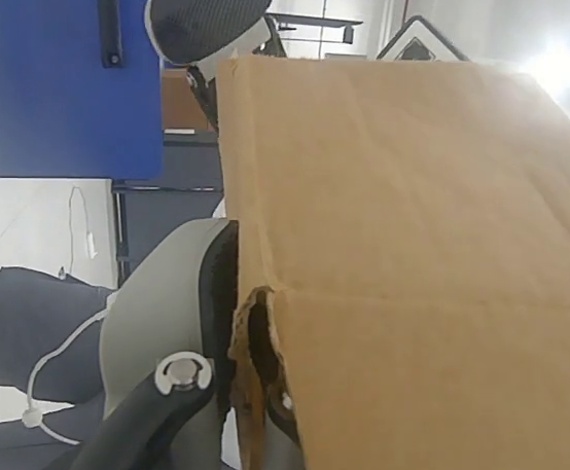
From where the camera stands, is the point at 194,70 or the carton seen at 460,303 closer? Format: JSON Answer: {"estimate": "carton seen at 460,303"}
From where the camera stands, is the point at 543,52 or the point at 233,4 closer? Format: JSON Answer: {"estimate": "point at 233,4"}
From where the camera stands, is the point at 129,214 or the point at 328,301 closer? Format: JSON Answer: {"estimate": "point at 328,301"}
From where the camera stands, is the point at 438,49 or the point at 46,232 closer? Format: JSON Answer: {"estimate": "point at 438,49"}
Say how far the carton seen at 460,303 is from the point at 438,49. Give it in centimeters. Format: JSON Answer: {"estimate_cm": 22.5}
